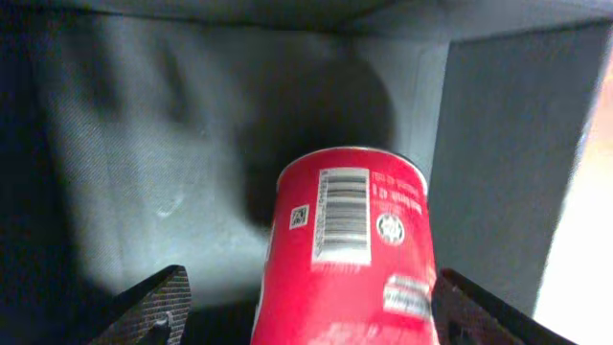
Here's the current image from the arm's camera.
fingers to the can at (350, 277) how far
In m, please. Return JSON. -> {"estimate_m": 0.014}
